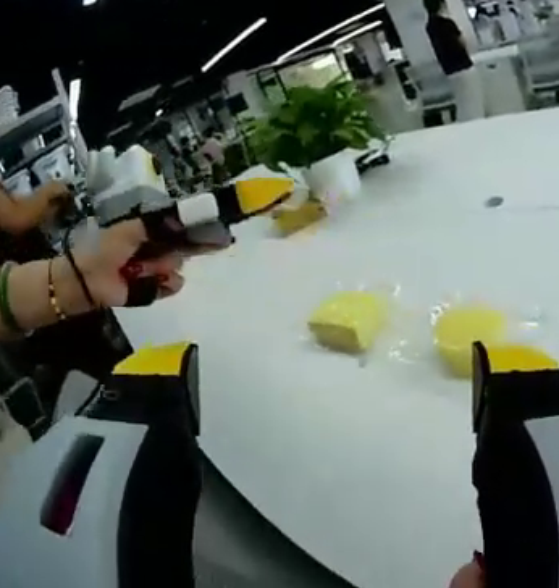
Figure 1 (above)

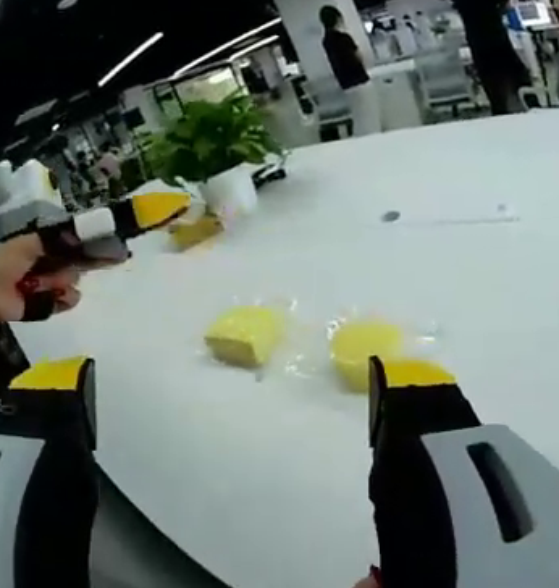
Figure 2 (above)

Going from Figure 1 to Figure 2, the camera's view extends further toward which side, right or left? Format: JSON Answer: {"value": "right"}
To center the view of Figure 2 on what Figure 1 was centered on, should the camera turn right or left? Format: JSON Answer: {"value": "left"}
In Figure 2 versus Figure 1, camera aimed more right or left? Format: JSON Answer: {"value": "right"}
